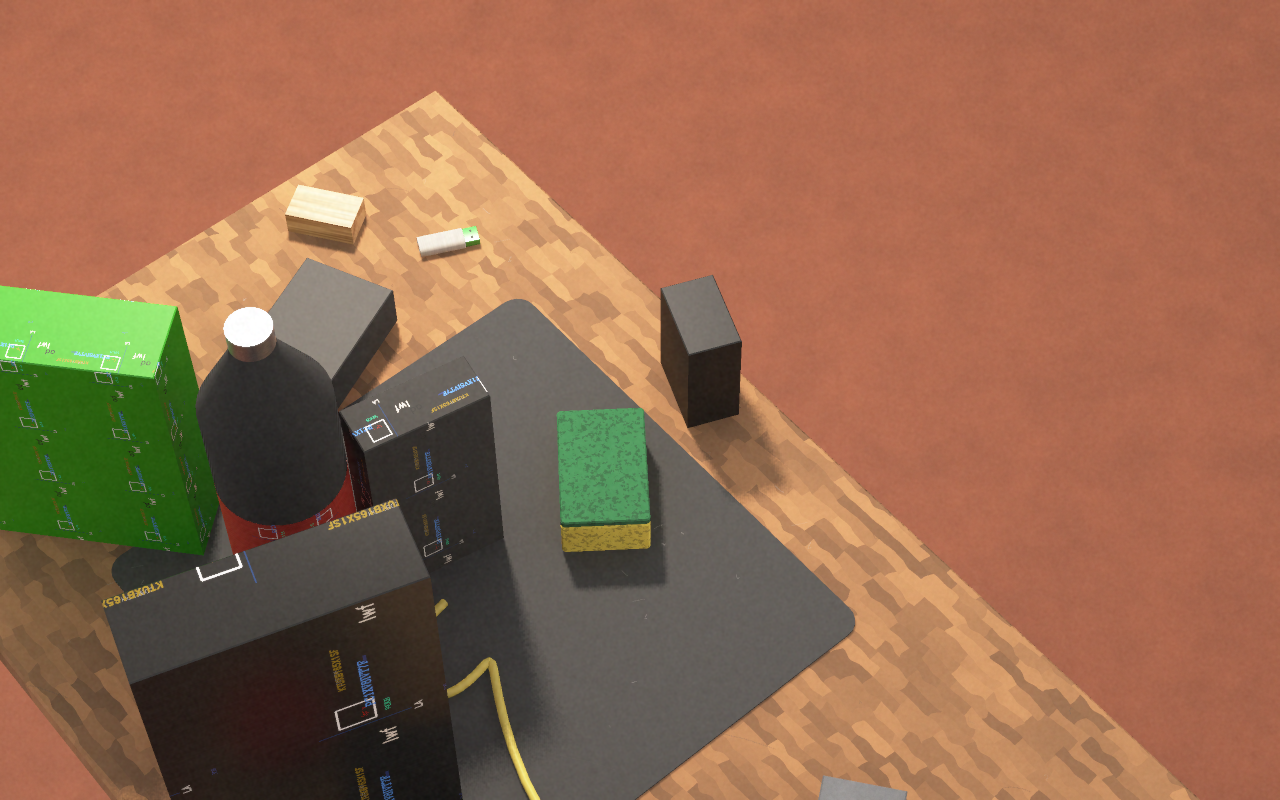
Could you tell me whether the sponge at (603, 480) would fit into a gap 0.12ft wide? Format: JSON -> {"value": false}
The sponge at (603, 480), length end to end, in feet? Format: JSON -> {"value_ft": 0.3}
How far away from the viewer does the bottle sit, in feet? Format: JSON -> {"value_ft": 5.1}
depth from camera for the sponge at (603, 480)
[feet] Format: JSON -> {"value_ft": 5.8}
